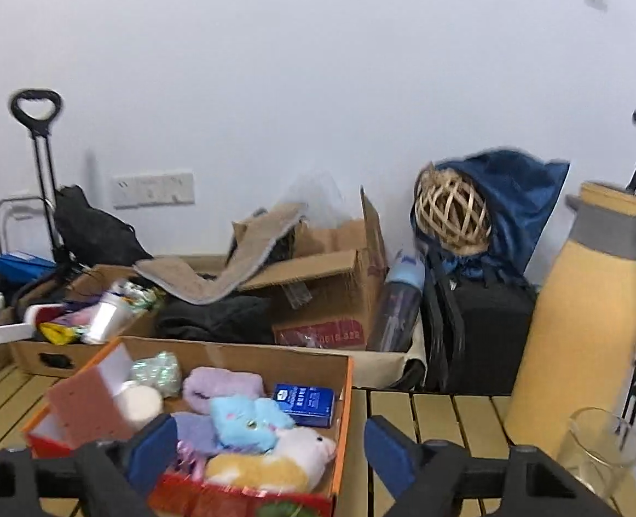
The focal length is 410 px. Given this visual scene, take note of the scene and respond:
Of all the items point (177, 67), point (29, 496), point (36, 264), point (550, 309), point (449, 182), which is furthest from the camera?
point (36, 264)

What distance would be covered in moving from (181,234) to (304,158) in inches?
15.93

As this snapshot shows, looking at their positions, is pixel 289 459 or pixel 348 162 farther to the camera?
pixel 348 162

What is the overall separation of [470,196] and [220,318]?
60.0 centimetres

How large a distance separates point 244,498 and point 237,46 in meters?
1.018

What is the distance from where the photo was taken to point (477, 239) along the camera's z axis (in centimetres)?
87.0

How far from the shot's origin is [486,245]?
0.868m

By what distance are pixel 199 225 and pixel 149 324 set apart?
0.512 metres

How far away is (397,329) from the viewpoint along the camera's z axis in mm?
653

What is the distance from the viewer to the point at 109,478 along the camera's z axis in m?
0.066

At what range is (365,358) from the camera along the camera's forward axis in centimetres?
58.5

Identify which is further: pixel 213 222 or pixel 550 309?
pixel 213 222

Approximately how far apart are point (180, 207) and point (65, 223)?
0.326m

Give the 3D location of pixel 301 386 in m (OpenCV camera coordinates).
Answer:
(-0.020, 0.163, 0.504)

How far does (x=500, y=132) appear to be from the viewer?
0.970 metres

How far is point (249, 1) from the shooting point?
914 millimetres

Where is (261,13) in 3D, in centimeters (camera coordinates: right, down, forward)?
(-12.4, -64.9, 92.5)

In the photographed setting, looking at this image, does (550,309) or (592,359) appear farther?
(550,309)

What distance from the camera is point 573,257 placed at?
14.59 inches

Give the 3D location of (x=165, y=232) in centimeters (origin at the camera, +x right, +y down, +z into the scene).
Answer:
(-43.2, -8.3, 110.9)

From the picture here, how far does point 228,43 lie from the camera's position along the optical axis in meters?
0.951

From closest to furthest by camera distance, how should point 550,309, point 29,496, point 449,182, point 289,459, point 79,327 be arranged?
1. point 29,496
2. point 289,459
3. point 550,309
4. point 79,327
5. point 449,182

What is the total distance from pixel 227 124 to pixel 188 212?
26.8cm
